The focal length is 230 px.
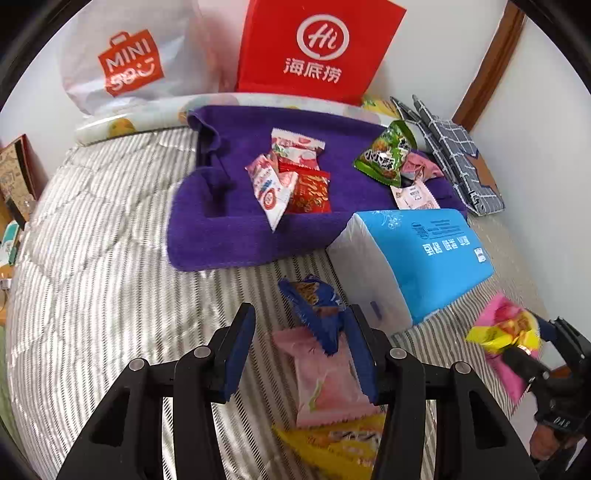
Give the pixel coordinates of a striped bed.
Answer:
[96, 281]

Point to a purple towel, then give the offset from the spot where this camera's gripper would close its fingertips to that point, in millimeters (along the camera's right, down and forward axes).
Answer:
[229,236], offset (-47, -45, 17)

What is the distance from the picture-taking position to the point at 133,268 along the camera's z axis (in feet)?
0.47

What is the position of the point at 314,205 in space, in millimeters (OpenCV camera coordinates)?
(13, -40, 197)

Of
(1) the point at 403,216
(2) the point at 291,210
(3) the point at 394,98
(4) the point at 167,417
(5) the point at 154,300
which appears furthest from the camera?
(3) the point at 394,98

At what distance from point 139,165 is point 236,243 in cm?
17.9

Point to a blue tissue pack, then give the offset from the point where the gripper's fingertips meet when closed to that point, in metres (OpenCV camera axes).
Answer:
[436, 259], offset (0.100, -0.029, 0.015)

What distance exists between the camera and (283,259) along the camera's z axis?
7.22 inches

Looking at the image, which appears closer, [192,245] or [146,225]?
[192,245]

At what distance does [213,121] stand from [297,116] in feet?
0.39

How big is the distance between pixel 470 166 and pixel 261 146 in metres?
0.51

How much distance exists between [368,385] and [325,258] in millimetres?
134

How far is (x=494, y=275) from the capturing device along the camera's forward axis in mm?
264

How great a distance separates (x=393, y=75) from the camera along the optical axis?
409 mm

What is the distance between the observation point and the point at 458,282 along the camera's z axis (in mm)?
144

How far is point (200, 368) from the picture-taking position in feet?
0.22

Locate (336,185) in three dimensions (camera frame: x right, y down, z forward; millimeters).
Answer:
(42, -76, 250)

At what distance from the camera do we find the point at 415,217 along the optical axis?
166 millimetres

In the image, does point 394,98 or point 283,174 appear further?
point 394,98

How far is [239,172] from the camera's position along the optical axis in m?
0.22
